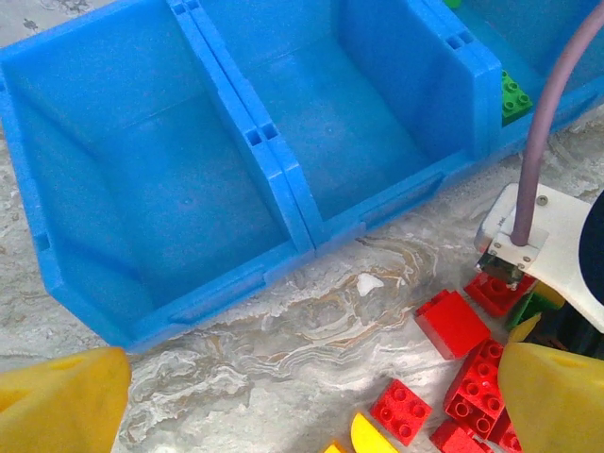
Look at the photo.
When the green brick @ (516, 101) is dragged toward the photo's centre, which side of it trails, right or left?
=> right
If the arm on the image's right takes whichever of the two is further right, which does it take, the red lego @ (399, 410) or the green brick @ (516, 101)?
=> the green brick
Suppose the lens faces south horizontally: is the bright blue three-compartment plastic tray @ (202, 145) more to the west or east of the image centre?
=> east
